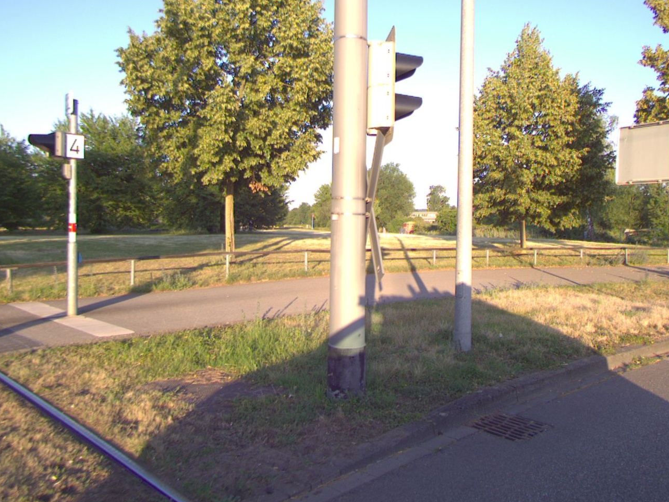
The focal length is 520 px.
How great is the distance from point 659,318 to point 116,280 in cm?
1090

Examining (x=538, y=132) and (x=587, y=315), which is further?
(x=538, y=132)

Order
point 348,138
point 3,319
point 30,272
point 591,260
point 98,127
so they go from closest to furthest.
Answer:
point 348,138, point 3,319, point 30,272, point 591,260, point 98,127

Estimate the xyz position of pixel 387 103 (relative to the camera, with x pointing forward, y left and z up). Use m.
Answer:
(4.63, -0.48, 1.29)

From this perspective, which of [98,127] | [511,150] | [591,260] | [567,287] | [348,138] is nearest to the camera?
[348,138]

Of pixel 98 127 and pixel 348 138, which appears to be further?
pixel 98 127

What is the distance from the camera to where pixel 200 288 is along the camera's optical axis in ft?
37.9

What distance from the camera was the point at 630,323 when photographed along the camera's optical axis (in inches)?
297

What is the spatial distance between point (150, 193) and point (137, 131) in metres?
24.2

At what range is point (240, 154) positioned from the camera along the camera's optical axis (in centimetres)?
1579

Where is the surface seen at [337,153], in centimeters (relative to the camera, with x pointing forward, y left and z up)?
(455, -2, 83)

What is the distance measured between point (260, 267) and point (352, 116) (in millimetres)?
10734

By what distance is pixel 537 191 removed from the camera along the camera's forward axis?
1979 centimetres

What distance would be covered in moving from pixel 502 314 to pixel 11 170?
43434mm

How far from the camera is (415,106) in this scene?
4.98 m

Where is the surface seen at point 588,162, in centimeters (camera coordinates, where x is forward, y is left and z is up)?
(1834, -905, 306)

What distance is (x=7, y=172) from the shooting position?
3894 centimetres

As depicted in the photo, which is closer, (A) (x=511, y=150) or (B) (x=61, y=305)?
(B) (x=61, y=305)

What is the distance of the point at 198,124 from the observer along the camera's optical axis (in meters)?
14.9

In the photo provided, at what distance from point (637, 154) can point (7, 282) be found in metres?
14.1

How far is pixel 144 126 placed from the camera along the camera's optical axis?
1459 cm

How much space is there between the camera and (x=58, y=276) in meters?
12.6

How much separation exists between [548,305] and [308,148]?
8237 millimetres
